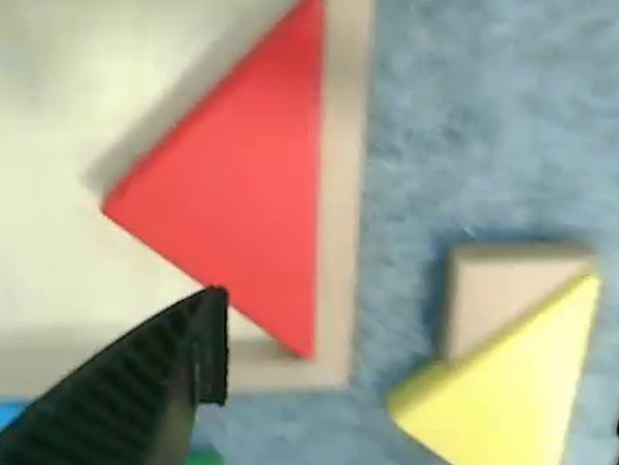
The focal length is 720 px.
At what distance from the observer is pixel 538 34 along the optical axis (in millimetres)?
155

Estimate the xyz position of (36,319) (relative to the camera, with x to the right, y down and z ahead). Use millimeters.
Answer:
(-70, 22, 186)

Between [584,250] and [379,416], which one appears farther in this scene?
[379,416]

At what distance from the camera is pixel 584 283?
0.181m

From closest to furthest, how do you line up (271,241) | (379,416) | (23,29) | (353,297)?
(23,29), (271,241), (353,297), (379,416)

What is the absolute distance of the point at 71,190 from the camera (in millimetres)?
165

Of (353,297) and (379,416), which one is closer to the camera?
(353,297)

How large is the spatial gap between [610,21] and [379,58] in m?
0.049

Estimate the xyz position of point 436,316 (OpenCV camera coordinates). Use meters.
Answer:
(0.034, 0.022, 0.197)

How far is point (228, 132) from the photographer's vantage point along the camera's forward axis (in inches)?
5.99

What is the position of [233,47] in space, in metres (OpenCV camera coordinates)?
(-0.016, -0.039, 0.149)

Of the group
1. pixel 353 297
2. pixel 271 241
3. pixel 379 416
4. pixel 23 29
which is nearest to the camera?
pixel 23 29

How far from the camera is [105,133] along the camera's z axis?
0.518 feet

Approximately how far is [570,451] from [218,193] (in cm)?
14.2

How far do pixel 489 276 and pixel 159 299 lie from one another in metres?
0.082

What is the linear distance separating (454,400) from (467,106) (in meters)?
0.081

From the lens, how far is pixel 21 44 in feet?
0.477

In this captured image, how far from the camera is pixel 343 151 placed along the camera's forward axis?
0.159m

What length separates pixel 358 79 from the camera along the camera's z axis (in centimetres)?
15.0

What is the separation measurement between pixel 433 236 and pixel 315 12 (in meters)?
0.068

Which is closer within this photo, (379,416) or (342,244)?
(342,244)

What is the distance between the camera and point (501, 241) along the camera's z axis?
0.184 metres

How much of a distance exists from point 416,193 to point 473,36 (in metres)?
0.040
